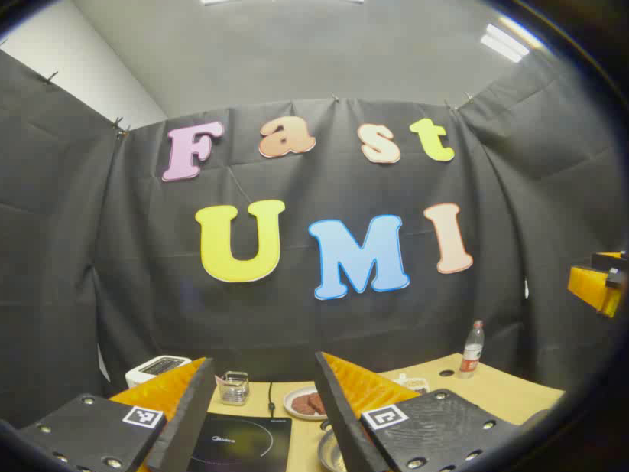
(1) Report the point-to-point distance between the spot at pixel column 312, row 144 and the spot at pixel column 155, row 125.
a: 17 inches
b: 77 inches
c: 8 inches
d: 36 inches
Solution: d
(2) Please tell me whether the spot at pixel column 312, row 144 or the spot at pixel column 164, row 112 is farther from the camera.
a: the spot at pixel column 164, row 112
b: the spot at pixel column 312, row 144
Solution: a
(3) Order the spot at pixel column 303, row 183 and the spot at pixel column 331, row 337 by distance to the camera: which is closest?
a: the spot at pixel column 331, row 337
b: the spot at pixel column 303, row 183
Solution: a
